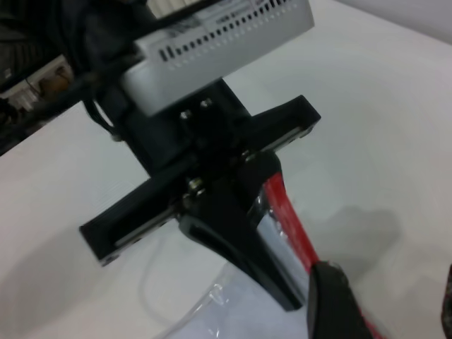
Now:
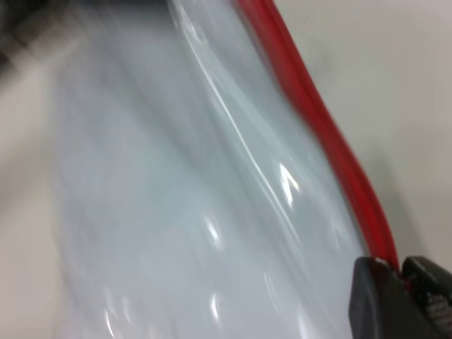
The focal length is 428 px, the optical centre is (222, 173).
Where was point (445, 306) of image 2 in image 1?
on the gripper
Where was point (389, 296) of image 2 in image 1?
on the gripper
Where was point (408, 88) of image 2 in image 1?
out of view
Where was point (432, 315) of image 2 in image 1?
on the gripper
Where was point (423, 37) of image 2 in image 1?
out of view
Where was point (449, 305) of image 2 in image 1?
on the gripper
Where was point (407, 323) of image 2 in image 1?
on the gripper
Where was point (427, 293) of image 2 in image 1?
on the gripper
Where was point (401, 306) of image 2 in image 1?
on the gripper
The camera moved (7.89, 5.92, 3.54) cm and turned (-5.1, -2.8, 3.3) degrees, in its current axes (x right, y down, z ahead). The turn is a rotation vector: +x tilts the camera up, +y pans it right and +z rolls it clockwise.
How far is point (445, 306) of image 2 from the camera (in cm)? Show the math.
Same point in image 1: it moves with the camera, so can't triangulate
Depth ≈ 9.5 cm
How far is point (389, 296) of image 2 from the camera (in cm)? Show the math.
Same point in image 1: it moves with the camera, so can't triangulate
Depth ≈ 10.1 cm
